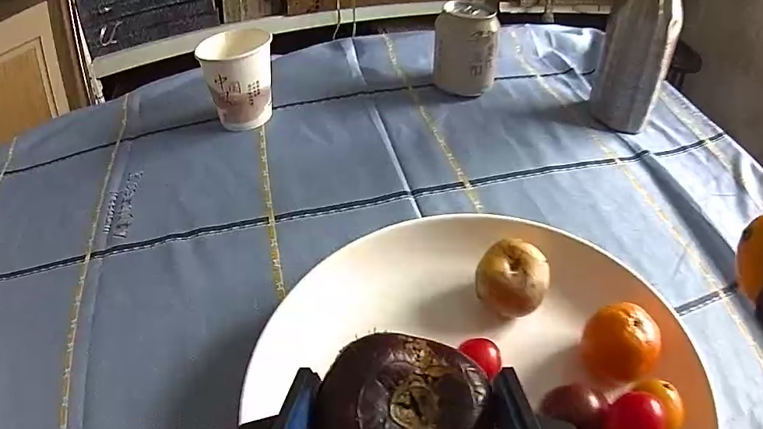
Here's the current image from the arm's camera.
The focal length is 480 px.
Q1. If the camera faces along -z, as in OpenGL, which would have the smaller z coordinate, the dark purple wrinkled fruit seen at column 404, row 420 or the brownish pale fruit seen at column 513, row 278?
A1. the brownish pale fruit

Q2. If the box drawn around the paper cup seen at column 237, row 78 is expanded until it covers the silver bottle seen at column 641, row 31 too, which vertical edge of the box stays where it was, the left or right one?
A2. left

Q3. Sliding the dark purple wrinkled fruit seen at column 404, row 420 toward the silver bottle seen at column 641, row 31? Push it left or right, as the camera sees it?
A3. right

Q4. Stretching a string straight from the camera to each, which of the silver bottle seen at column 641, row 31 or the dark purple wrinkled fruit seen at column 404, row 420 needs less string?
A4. the dark purple wrinkled fruit

